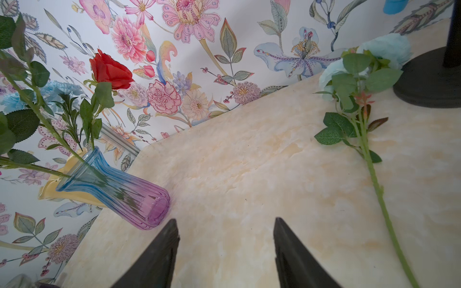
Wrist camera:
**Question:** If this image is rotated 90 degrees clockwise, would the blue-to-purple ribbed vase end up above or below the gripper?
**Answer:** above

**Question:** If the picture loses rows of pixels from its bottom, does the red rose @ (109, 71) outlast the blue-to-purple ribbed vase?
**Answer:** yes

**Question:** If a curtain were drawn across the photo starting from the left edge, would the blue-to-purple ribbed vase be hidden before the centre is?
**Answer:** yes

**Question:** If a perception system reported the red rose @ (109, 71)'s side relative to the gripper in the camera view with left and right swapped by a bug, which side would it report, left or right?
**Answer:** right

